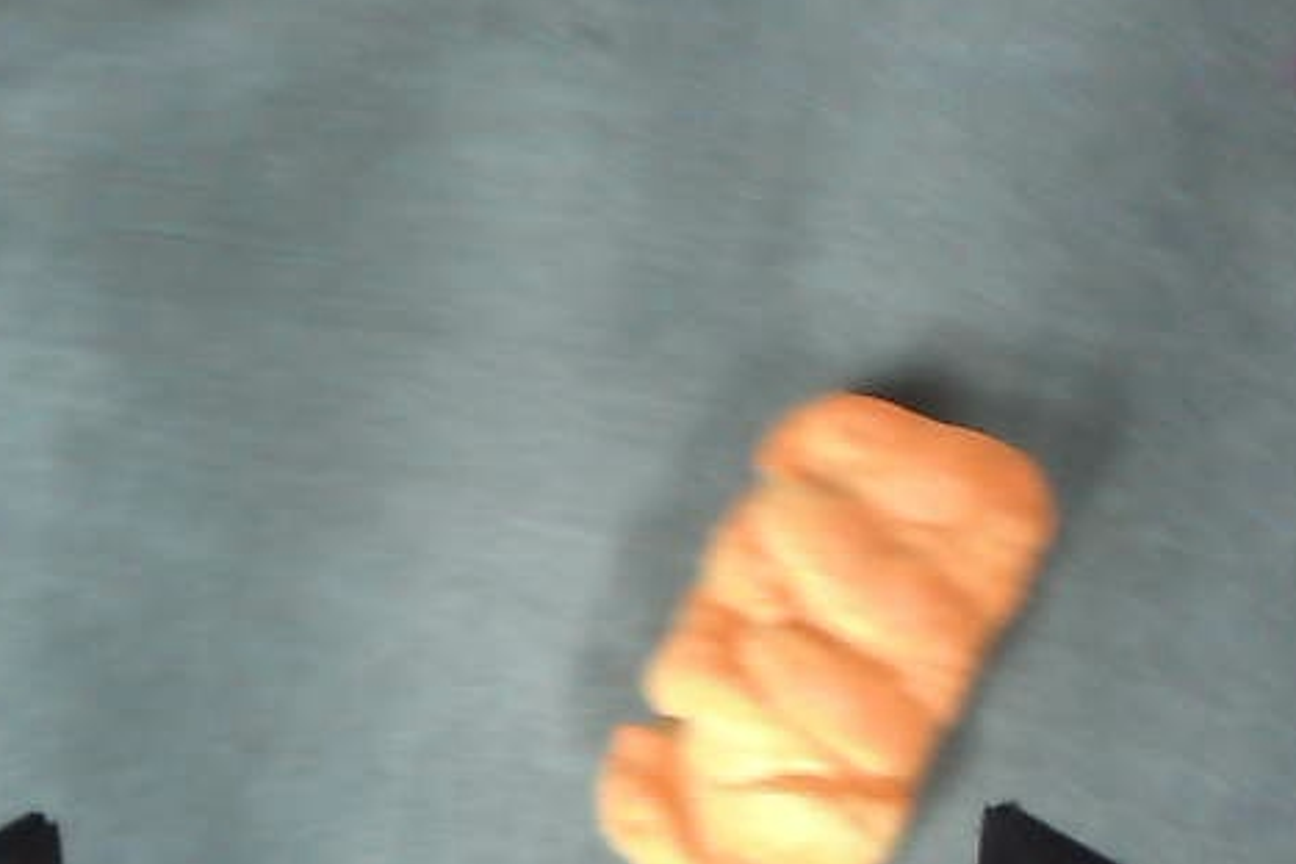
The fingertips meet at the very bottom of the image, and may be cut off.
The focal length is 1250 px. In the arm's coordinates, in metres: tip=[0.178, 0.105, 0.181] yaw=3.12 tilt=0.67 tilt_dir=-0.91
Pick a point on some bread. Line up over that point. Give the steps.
Bread: pixel (829, 660)
Going straight down, the gripper lands at: (802, 793)
Error right in the picture ≈ 0.005 m
Error up in the picture ≈ 0.024 m
Picture right, in the arm's axes = (cos(yaw), sin(yaw)) = (cos(3.12), sin(3.12)) = (-1.000, 0.022)
Picture up, in the arm's axes = (-sin(yaw), cos(yaw)) = (-0.022, -1.000)
Move = error right · picture right + error up · picture up = 0.005 · (-1.000, 0.022) + 0.024 · (-0.022, -1.000) = (-0.006, -0.024) m
New position = tip + move = (0.178, 0.105) + (-0.006, -0.024) = (0.172, 0.081) m
Distance to move = √((-0.006)² + (-0.024)²) = 0.025 m
Lined up already (within 0.02 m)? 0.025 ≥ 0.02, so no
